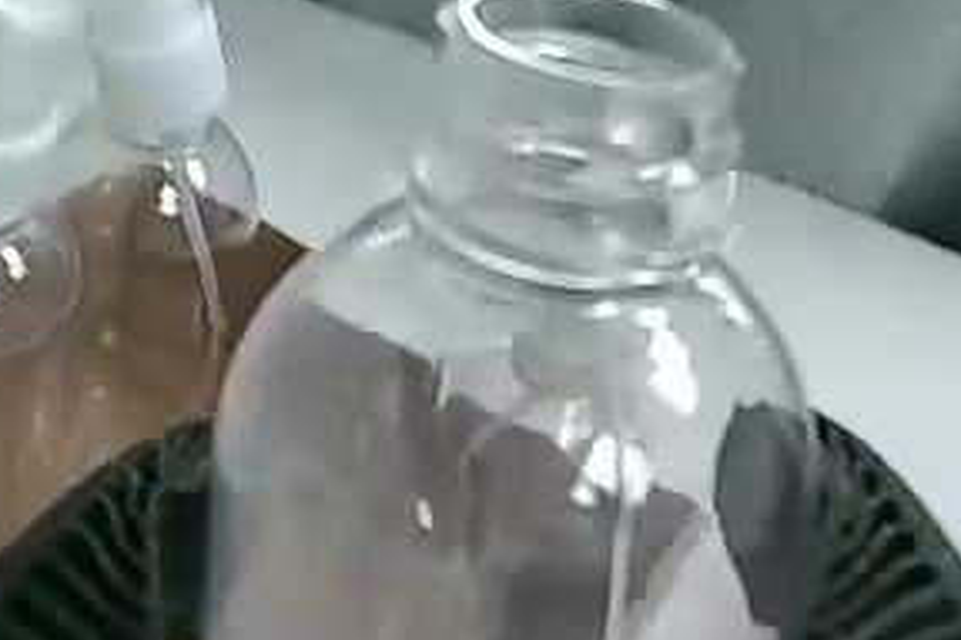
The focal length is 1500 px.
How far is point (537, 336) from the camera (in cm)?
11.0
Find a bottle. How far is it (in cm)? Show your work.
Position in the image: (510, 527)
Endpoints: (218, 493), (807, 527)
Size in pixels = √((807 − 218)² + (527 − 493)²) = 590 px
True size ≈ 4.6 cm
Depth = focal length × true size / size in pixels = 1500 × 4.6 / 590 = 11.7 cm
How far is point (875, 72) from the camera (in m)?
0.454
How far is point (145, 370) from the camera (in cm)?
31.5
